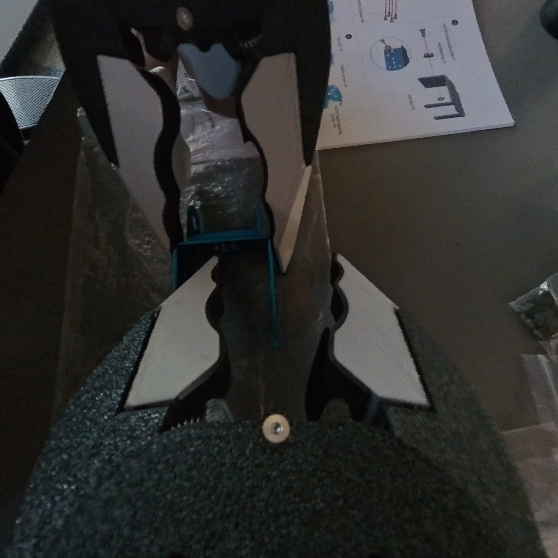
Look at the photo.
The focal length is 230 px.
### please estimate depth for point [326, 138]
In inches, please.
7.0 in

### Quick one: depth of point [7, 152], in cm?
17.6 cm

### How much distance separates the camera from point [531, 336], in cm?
14.8 cm

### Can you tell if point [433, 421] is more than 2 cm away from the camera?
yes

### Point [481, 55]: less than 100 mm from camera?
no

